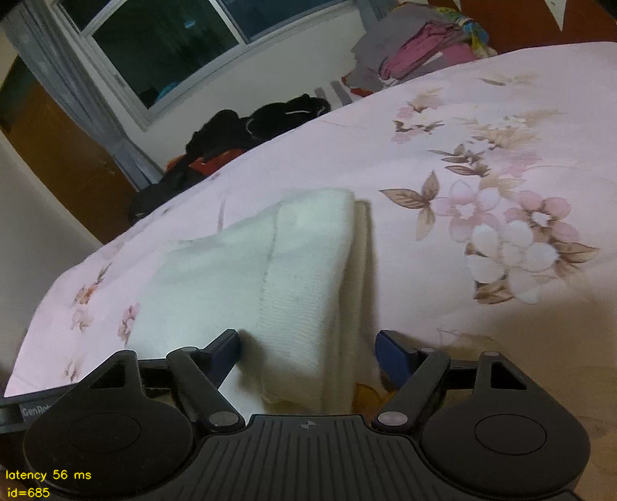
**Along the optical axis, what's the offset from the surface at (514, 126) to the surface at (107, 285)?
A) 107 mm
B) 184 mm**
B

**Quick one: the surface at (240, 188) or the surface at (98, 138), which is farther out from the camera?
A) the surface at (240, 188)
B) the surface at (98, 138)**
B

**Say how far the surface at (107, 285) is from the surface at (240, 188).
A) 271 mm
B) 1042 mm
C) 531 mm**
A

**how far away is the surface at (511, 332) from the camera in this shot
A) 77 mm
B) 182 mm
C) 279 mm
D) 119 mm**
D

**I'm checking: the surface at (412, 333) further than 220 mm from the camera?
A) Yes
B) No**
B

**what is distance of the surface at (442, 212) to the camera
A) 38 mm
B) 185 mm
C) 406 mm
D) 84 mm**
B

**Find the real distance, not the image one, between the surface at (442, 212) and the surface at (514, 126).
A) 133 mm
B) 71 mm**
A

